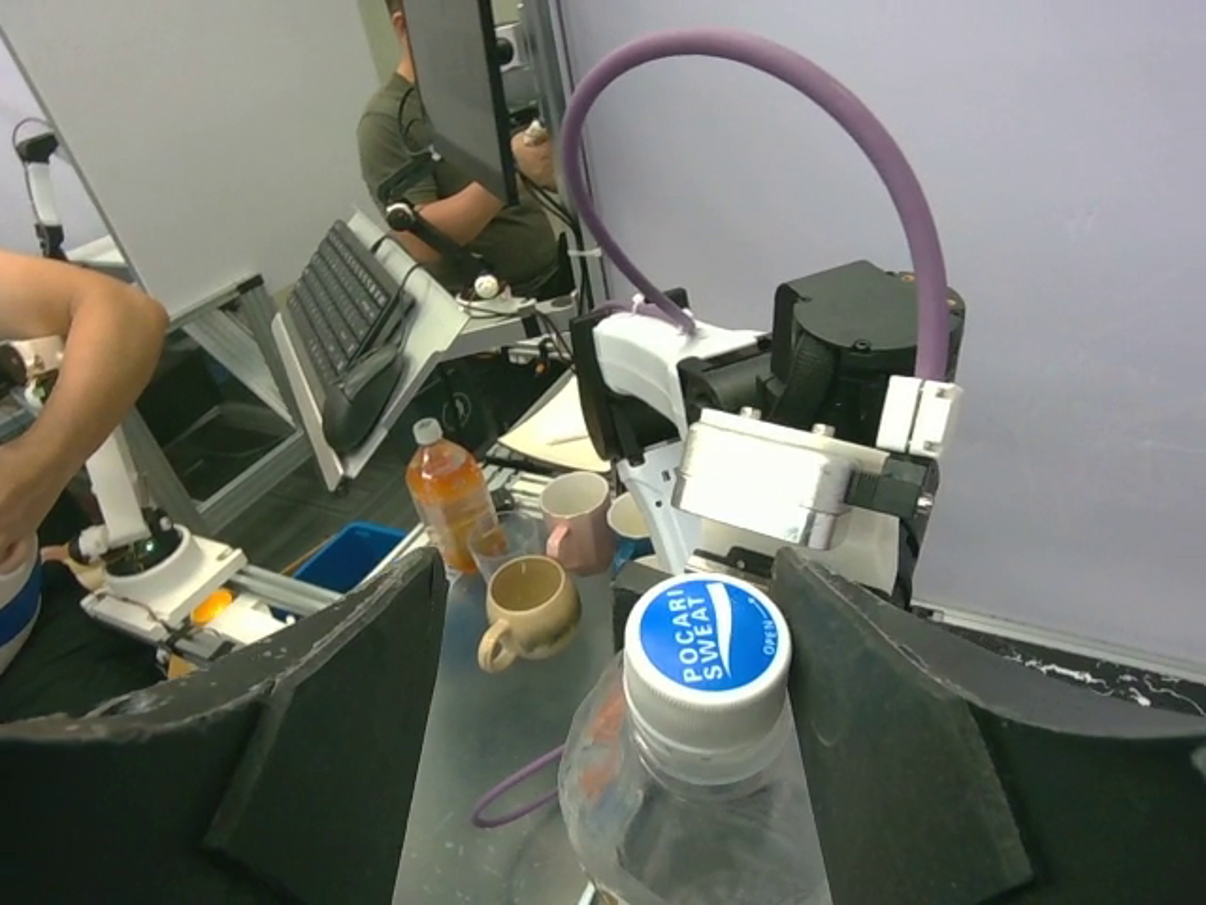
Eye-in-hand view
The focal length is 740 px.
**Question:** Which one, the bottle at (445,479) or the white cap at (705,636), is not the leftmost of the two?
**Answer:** the white cap

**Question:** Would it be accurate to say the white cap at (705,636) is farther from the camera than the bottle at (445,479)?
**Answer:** no

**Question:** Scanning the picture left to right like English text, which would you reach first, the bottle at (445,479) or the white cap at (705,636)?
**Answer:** the bottle

